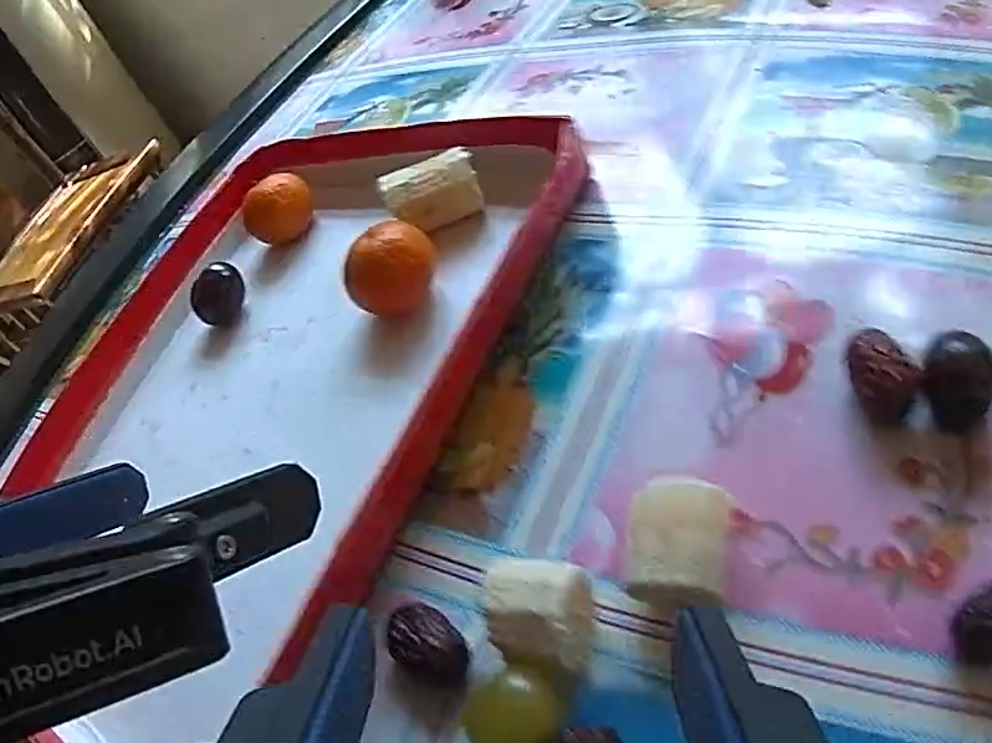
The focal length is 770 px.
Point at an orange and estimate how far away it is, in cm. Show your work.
Pixel: (392, 261)
Edge pixels: (375, 313), (402, 221)
Apparent size = sqrt((402 - 375)**2 + (313 - 221)**2) = 96 px
Real size ~ 3.5 cm
Distance from the camera = focal length * real size / apparent size = 770 * 3.5 / 96 = 28.1 cm
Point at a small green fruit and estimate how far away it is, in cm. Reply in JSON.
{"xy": [510, 715], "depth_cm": 17.4}
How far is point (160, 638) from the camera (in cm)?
10.8
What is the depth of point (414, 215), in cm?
30.0
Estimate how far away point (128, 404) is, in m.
0.335
